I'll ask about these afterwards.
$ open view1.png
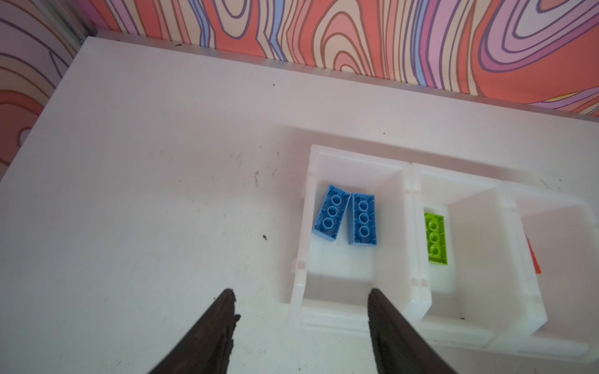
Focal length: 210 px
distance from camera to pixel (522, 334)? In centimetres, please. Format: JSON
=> {"answer_cm": 21.7}
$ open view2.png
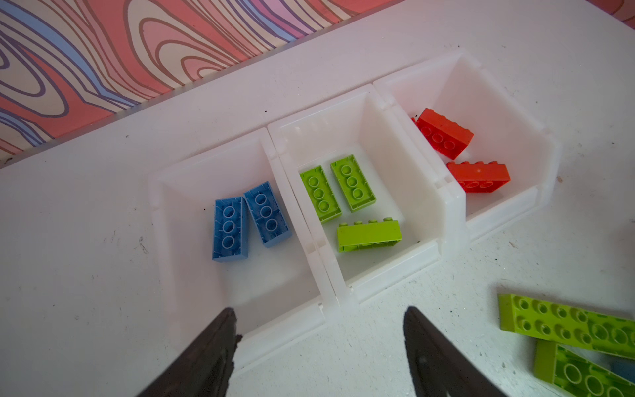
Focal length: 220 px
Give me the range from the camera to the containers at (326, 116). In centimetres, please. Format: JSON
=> {"answer_cm": 23.8}
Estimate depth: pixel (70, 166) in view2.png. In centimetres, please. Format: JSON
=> {"answer_cm": 31.4}
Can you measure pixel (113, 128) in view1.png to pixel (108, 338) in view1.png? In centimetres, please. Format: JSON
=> {"answer_cm": 25.0}
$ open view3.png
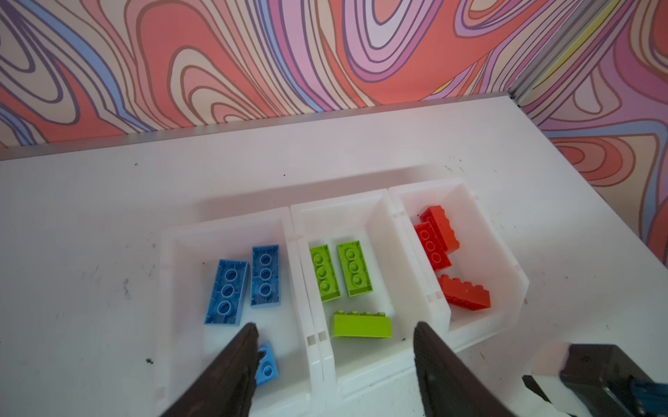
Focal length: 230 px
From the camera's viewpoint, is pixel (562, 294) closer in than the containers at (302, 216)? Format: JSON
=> {"answer": false}
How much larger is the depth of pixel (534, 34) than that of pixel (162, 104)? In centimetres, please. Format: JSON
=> {"answer_cm": 15.2}
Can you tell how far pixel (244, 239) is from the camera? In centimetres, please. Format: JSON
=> {"answer_cm": 26.0}
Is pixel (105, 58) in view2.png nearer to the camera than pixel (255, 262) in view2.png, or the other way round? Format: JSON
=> {"answer": "pixel (255, 262) in view2.png"}
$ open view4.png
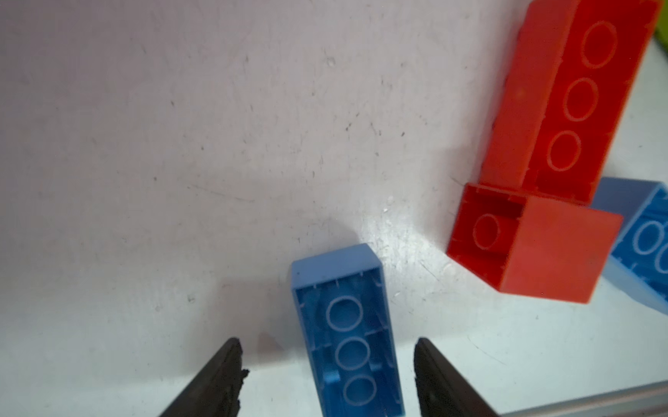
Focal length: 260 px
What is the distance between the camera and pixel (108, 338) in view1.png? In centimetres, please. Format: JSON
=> {"answer_cm": 22.1}
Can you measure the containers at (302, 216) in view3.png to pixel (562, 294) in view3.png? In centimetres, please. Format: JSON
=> {"answer_cm": 40.6}
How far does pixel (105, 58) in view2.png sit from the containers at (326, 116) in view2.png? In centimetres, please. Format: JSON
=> {"answer_cm": 33.7}
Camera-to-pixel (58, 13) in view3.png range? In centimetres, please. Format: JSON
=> {"answer_cm": 25.5}
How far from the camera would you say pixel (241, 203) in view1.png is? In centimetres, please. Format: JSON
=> {"answer_cm": 28.7}
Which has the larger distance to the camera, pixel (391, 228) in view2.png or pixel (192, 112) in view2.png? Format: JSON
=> {"answer": "pixel (192, 112) in view2.png"}
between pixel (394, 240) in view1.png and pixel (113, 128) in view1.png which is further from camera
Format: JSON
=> {"answer": "pixel (113, 128) in view1.png"}
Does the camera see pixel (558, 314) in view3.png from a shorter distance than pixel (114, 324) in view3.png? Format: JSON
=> {"answer": false}
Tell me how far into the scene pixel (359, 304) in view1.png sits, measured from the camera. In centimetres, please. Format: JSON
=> {"answer_cm": 26.1}
